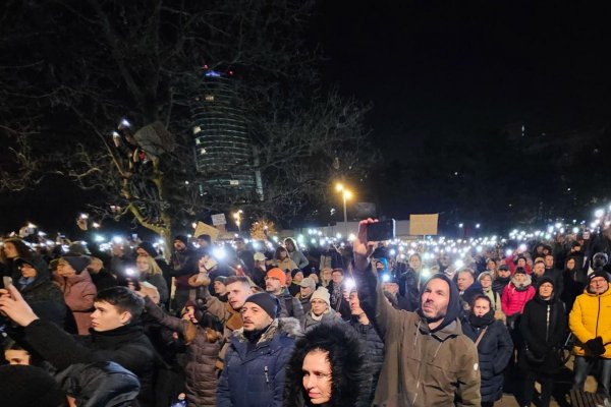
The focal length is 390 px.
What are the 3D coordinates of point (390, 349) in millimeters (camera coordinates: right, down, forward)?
(605, 1039, 2801)

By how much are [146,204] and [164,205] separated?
3.77 ft

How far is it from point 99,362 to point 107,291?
2.66ft

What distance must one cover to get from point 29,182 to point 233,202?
558 cm

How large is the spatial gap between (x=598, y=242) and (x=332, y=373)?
9.76m

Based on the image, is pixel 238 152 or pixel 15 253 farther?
pixel 238 152

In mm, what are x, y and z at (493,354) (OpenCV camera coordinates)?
(2186, 1760, 4582)

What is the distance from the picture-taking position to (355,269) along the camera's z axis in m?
2.75

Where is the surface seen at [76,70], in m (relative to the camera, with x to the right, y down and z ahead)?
(-6.01, -3.49, 10.35)

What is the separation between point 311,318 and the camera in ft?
16.2

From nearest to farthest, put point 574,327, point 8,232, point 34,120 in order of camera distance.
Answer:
point 574,327 → point 34,120 → point 8,232

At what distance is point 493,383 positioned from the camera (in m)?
4.54

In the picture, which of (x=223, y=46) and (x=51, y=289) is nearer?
(x=51, y=289)

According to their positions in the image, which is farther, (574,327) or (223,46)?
(223,46)

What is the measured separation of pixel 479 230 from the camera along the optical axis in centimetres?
3000

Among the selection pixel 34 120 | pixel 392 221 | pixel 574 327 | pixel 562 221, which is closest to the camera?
pixel 392 221

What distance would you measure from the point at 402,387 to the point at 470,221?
3005 centimetres

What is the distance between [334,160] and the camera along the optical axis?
40.5 ft

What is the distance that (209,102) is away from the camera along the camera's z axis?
11.4m

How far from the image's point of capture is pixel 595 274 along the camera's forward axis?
5090 millimetres

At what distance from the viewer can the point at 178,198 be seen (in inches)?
451

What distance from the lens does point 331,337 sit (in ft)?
7.36

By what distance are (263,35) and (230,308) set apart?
27.8 ft
